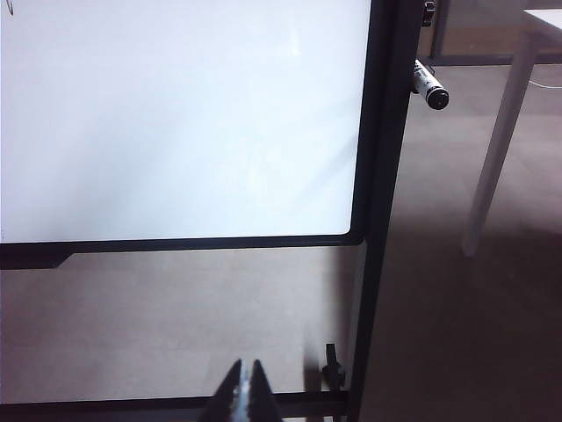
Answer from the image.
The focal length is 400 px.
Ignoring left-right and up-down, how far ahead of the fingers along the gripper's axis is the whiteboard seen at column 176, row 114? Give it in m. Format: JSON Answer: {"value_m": 0.287}
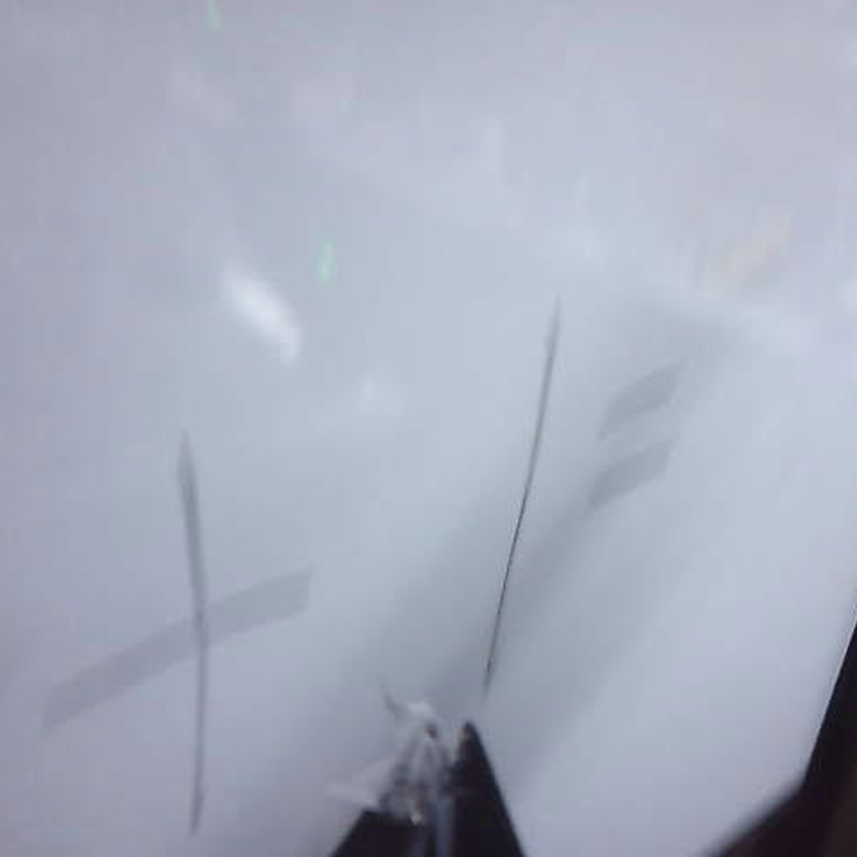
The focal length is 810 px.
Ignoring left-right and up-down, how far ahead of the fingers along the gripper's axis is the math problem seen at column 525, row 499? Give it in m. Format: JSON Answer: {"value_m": 0.145}
